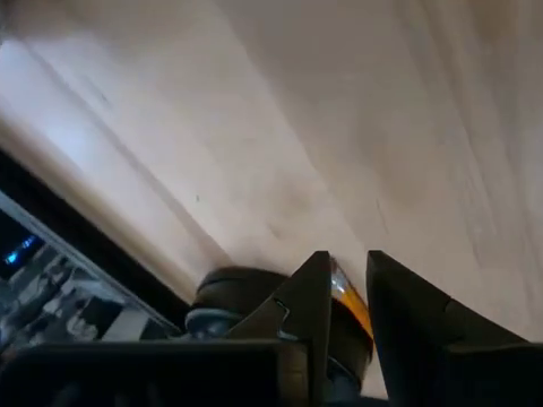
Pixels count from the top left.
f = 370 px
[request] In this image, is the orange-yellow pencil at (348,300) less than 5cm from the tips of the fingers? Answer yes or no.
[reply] no
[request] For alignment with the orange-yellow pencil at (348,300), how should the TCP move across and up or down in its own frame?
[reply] right by 0.4cm, down by 5.9cm
